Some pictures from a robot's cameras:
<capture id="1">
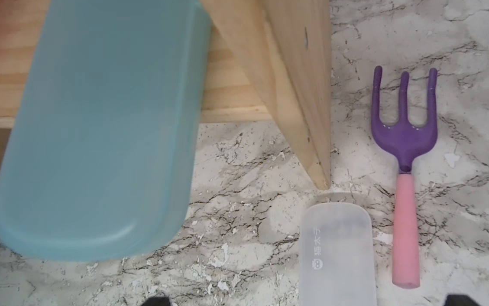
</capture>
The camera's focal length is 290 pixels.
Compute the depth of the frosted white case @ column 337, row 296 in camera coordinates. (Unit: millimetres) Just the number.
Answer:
267
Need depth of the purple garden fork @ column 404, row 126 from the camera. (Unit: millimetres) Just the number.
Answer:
295
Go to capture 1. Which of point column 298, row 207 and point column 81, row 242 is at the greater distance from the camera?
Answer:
point column 298, row 207
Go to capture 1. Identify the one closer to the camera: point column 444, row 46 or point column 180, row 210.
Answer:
point column 180, row 210
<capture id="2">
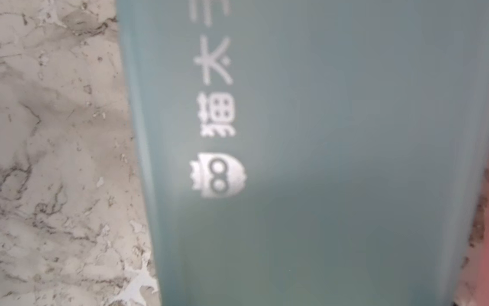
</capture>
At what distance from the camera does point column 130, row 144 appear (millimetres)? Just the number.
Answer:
159
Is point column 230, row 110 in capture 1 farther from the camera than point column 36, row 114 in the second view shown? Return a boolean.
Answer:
False
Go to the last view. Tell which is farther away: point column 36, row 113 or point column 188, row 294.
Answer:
point column 36, row 113
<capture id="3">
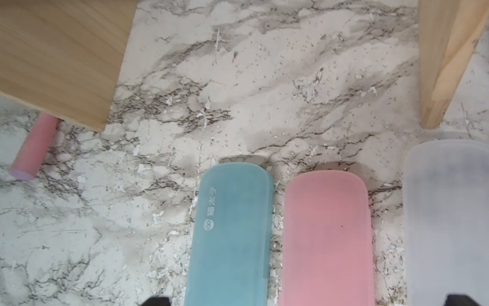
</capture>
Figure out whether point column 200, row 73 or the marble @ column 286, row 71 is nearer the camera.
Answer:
marble @ column 286, row 71
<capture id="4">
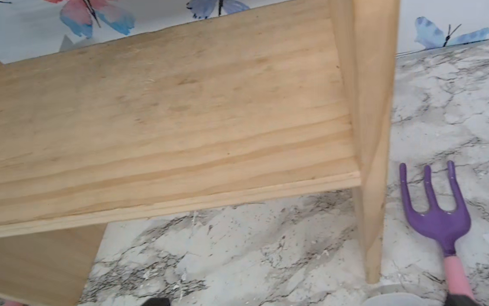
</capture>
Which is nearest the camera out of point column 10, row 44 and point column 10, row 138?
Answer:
point column 10, row 138
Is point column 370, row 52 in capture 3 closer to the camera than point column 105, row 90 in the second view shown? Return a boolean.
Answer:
False
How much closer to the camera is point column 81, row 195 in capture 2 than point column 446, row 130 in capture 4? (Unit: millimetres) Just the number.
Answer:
199
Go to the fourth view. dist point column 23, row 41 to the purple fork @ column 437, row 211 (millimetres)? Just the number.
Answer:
711
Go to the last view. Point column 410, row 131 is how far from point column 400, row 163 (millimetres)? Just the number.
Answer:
58
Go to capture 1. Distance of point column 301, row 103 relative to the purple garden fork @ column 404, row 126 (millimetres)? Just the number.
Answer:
229
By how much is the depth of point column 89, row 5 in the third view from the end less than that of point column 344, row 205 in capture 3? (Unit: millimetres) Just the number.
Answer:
75
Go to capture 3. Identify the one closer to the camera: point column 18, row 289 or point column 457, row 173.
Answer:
point column 457, row 173
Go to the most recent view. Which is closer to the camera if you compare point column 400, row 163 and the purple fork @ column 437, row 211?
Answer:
purple fork @ column 437, row 211
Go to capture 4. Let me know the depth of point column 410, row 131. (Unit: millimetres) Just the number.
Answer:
397
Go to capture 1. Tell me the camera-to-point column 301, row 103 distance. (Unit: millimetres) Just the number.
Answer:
124
